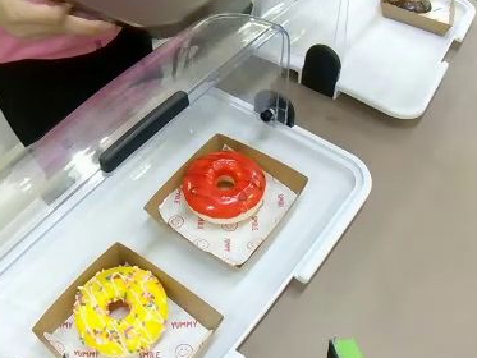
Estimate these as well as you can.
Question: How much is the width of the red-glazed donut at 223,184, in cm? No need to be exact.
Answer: 9 cm.

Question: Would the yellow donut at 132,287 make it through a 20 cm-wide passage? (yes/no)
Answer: Yes.

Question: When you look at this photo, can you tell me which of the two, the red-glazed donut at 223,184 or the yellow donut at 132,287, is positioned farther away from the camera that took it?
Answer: The red-glazed donut.

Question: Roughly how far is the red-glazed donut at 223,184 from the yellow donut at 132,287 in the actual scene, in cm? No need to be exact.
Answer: 16 cm.

